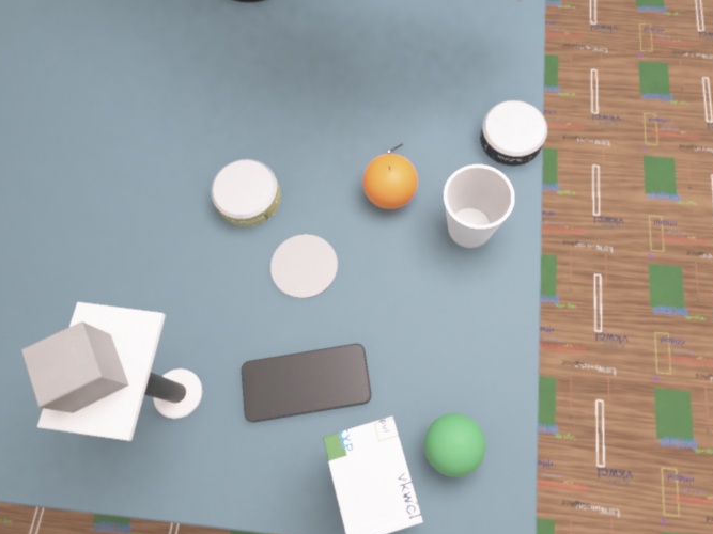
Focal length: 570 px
Measured from the camera, the surface at (622, 14) is 66.8 in away.
The z-distance from the camera to the phone seen at (305, 382) is 26.7 in.
The picture puts the surface at (171, 388) at a depth of 25.2 in.
Looking through the camera, the can seen at (246, 192) is about 29.0 in away.
